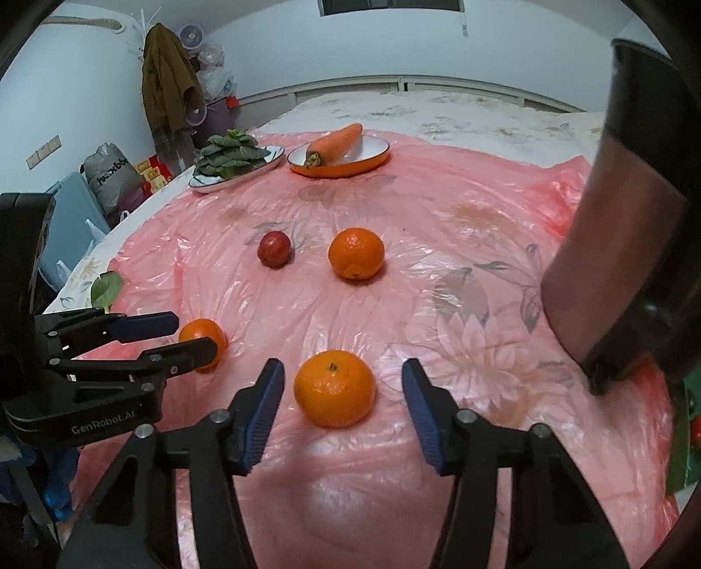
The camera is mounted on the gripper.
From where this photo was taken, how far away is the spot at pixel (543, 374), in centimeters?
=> 14.2 cm
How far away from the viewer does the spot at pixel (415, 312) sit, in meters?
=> 0.189 m
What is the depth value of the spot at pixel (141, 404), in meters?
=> 0.084 m
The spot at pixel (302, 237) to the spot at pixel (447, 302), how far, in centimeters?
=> 15.5 cm
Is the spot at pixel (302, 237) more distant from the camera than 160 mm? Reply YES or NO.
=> YES
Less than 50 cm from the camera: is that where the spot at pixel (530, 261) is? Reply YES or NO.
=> YES
